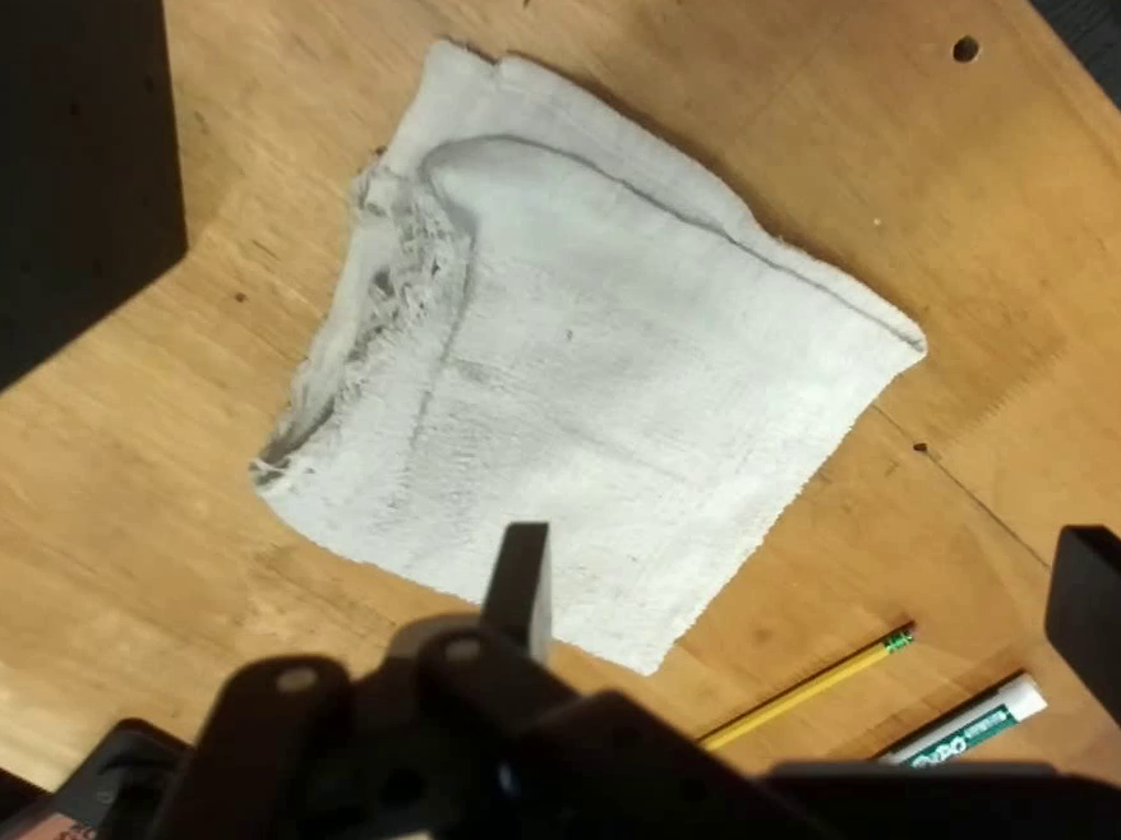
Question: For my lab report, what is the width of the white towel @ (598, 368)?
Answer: approximately 21.5 cm

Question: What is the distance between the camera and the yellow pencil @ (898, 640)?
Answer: approximately 46.2 cm

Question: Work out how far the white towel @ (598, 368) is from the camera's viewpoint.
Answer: approximately 38.6 cm

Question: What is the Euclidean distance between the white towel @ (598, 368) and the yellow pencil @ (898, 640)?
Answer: approximately 20.9 cm

